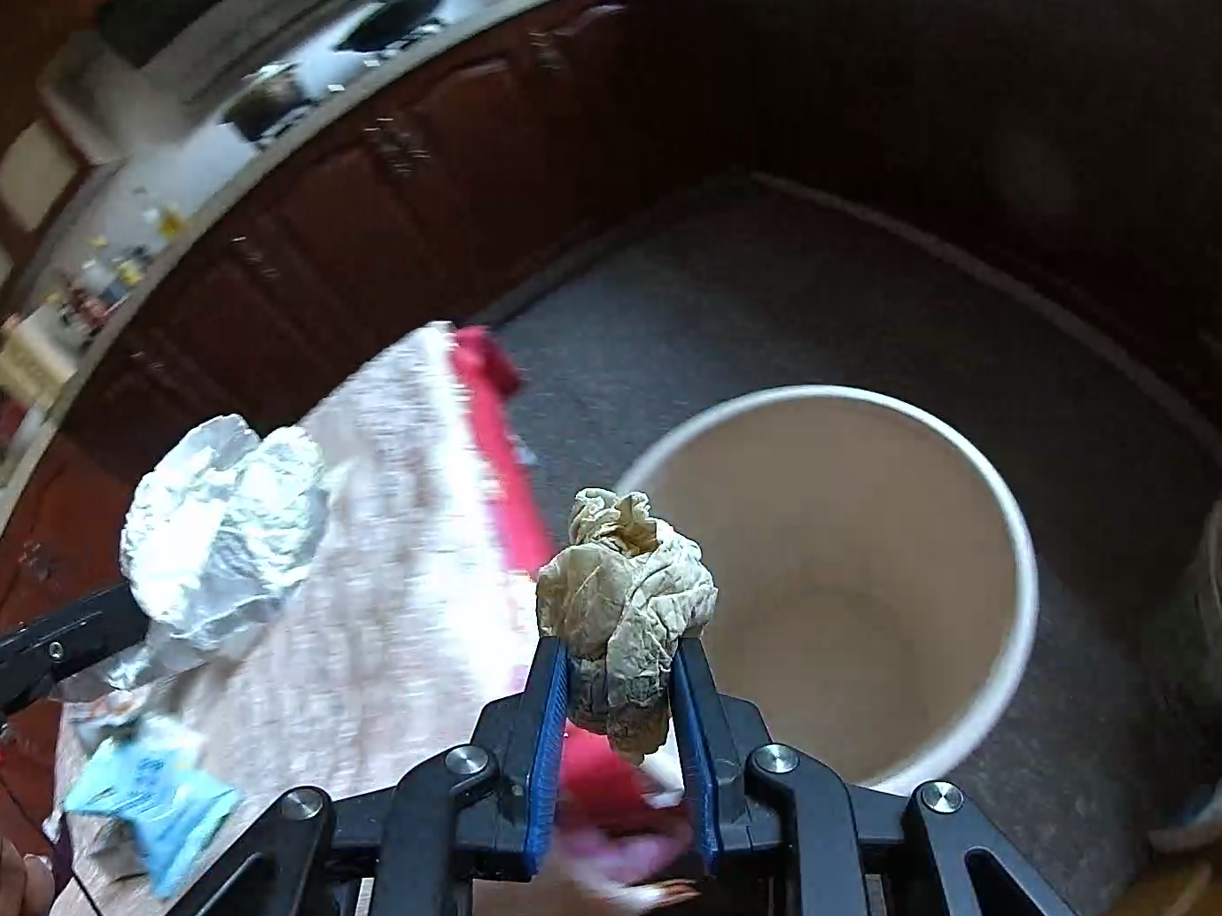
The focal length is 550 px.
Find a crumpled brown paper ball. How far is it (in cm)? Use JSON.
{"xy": [624, 597], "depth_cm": 11.9}
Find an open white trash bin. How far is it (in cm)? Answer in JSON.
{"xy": [993, 499], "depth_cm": 26.2}
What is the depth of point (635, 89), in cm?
113.1
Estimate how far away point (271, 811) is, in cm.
6.2
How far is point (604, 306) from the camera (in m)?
1.325
